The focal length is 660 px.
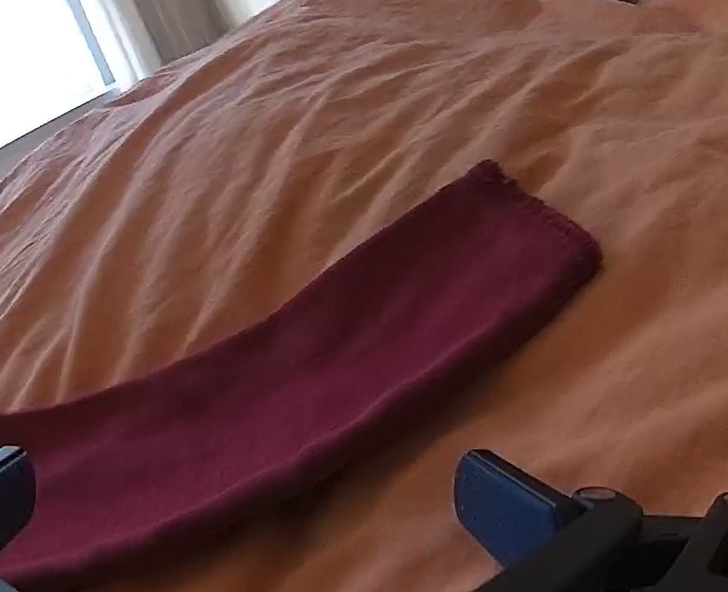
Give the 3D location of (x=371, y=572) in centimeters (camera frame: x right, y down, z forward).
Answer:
(0.3, 5.7, 12.9)

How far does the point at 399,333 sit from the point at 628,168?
0.089 metres

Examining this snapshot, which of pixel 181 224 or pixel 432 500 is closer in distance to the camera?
pixel 432 500

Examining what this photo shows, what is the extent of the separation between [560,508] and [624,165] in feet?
0.440

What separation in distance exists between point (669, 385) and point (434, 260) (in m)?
0.088

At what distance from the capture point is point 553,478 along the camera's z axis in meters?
0.125

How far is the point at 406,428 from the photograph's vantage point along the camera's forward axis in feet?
0.528

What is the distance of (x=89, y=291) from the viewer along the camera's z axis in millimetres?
296

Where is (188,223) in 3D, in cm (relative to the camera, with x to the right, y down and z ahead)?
(-8.3, -3.5, 30.5)

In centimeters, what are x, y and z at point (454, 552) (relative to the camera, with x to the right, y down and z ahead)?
(1.9, 5.0, 12.3)

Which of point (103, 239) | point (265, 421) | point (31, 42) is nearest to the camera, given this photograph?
point (265, 421)

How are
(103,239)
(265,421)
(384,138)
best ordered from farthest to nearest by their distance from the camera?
(103,239), (384,138), (265,421)

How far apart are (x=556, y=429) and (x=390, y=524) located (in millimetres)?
41

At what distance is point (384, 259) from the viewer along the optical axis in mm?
202

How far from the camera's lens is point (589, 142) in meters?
0.219

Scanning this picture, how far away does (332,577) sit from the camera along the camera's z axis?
5.22 inches

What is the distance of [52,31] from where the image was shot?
9.408 ft

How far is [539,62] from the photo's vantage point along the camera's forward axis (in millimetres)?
287

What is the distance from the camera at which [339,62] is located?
37.6cm

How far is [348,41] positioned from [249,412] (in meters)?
0.301

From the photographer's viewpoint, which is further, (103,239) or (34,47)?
(34,47)

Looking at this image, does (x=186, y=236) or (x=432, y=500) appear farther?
(x=186, y=236)

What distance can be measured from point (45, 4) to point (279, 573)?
3.454 metres
